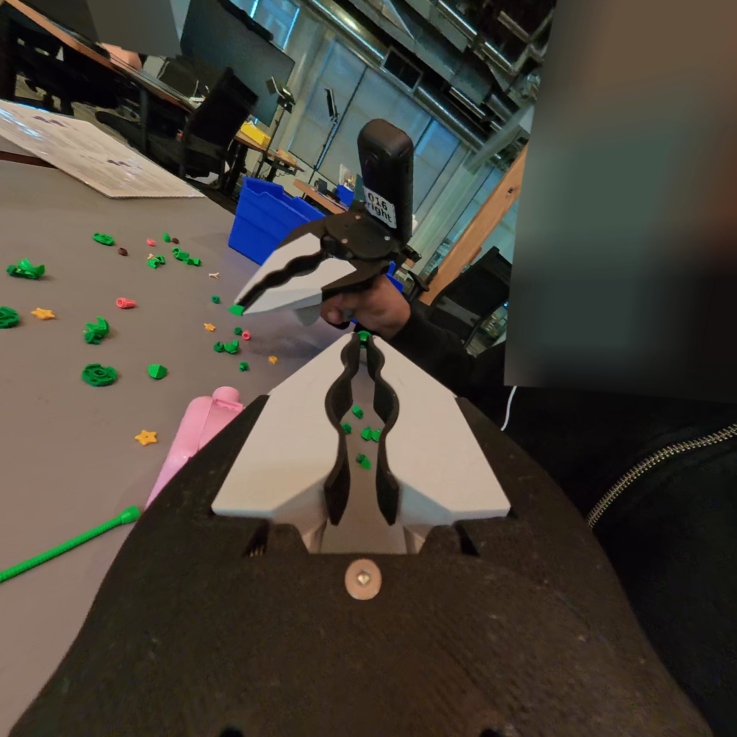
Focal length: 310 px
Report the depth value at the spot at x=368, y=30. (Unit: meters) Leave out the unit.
4.542
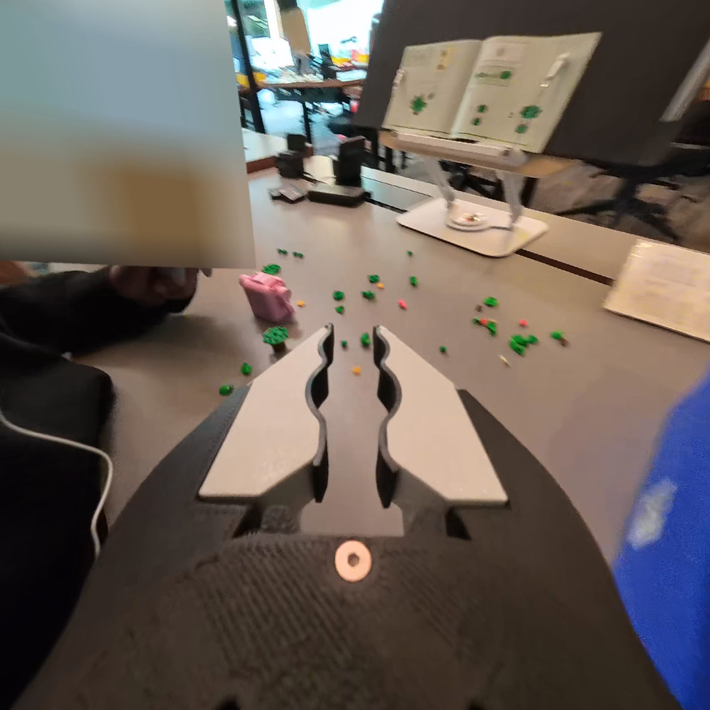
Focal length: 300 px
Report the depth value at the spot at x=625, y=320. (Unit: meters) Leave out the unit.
0.345
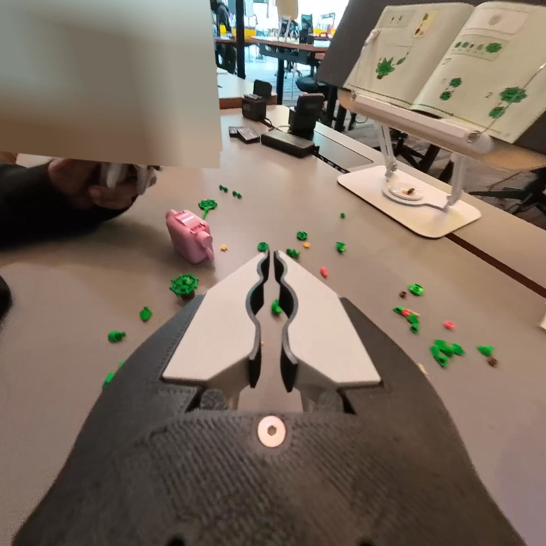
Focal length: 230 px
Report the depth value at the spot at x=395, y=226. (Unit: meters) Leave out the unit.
0.370
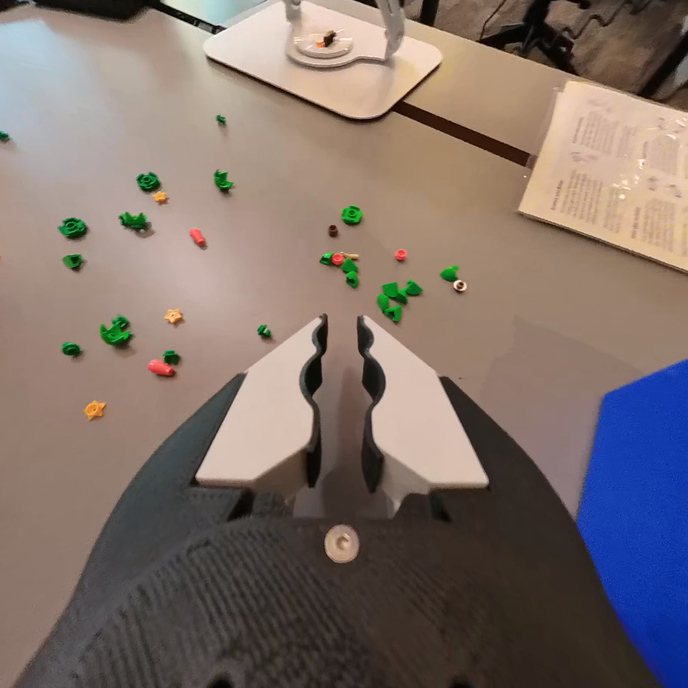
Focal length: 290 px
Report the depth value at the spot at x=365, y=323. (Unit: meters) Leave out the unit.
0.125
